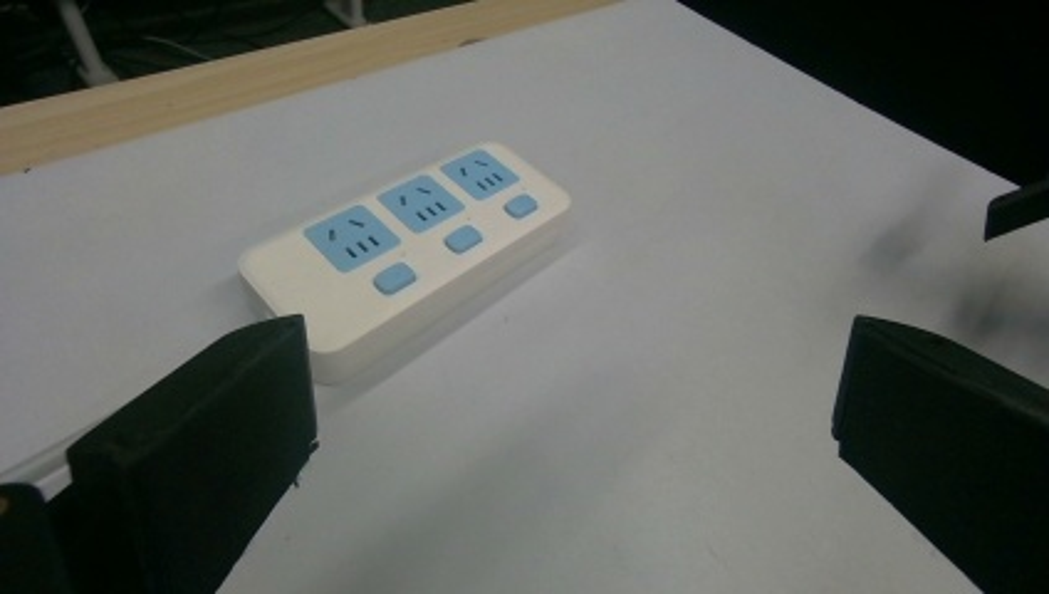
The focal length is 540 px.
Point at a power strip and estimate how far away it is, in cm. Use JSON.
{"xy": [409, 256], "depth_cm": 25.6}
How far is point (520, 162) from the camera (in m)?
0.32
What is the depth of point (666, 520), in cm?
23.1
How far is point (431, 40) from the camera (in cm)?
48.2
